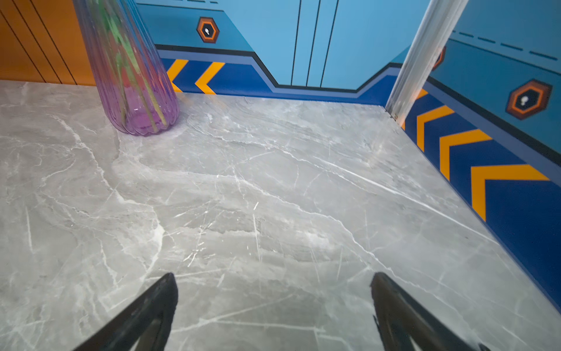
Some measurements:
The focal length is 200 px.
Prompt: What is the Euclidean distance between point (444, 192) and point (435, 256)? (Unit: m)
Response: 0.114 m

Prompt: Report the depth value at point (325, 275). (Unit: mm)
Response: 185 mm

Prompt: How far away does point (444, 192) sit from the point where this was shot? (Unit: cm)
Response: 27.6 cm

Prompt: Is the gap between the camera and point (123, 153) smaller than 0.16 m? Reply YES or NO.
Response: NO

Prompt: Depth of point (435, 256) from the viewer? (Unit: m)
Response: 0.206 m

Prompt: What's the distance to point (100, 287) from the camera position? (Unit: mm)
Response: 166 mm

